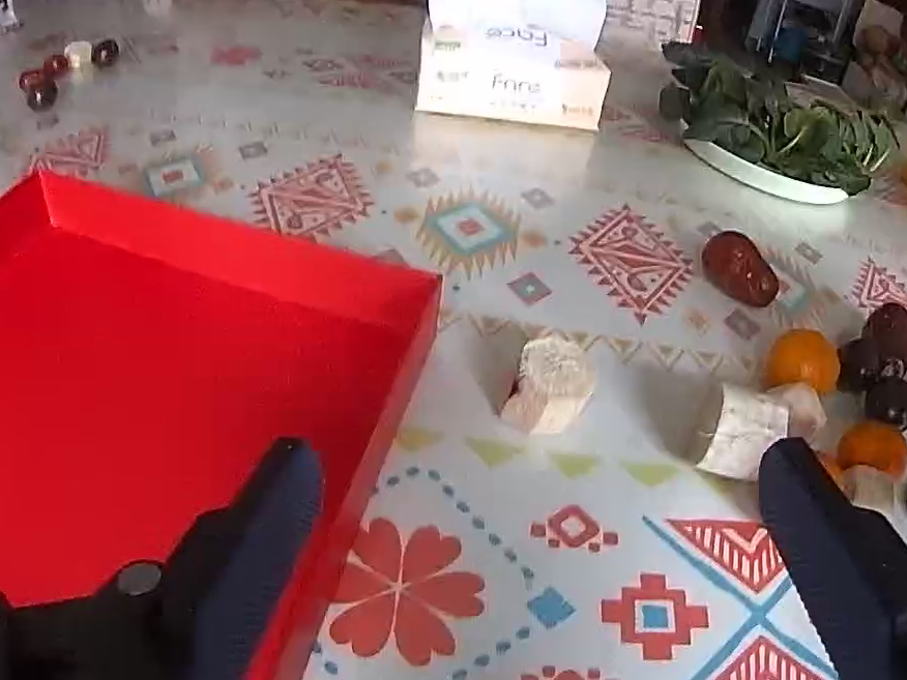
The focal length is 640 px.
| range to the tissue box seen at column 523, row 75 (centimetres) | 43.9 |
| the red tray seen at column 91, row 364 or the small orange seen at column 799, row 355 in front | red tray |
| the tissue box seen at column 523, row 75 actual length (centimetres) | 13.6 |
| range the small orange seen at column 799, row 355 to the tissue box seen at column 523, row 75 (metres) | 0.278 |
